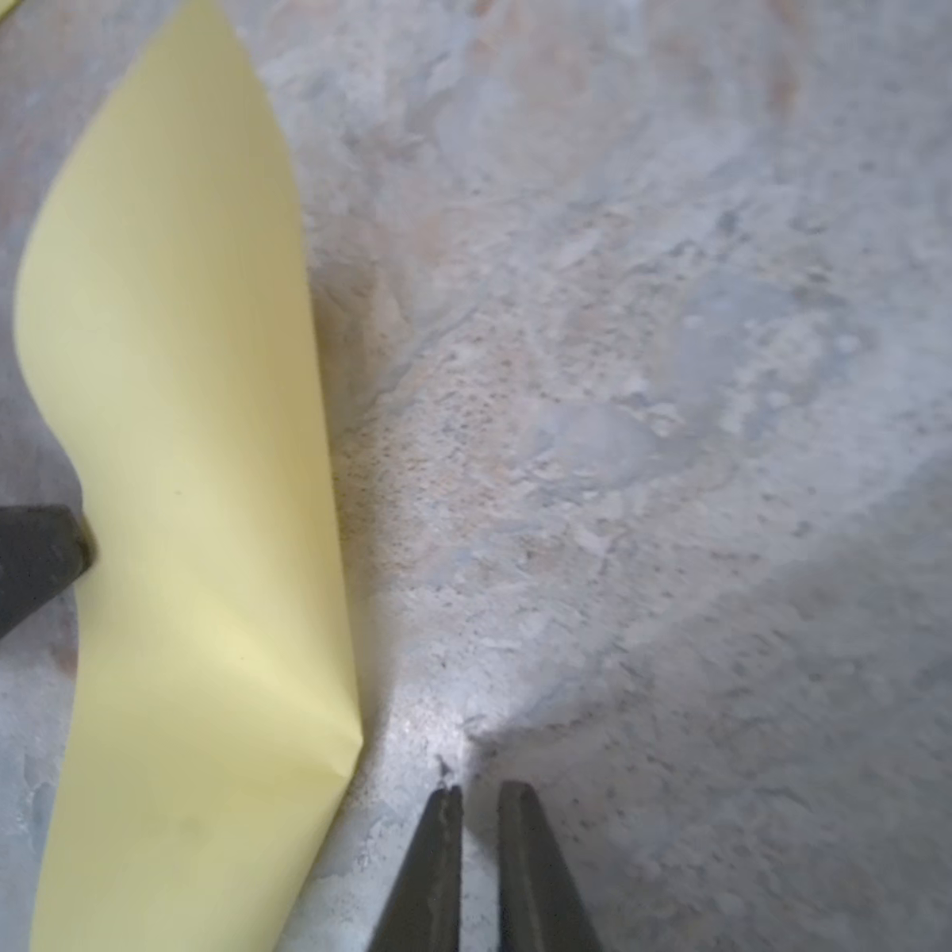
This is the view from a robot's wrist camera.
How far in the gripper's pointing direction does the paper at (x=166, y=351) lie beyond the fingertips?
Approx. 2.4 centimeters.
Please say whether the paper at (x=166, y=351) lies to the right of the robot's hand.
no
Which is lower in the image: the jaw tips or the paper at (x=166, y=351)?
The jaw tips.
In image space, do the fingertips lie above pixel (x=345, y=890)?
Yes.
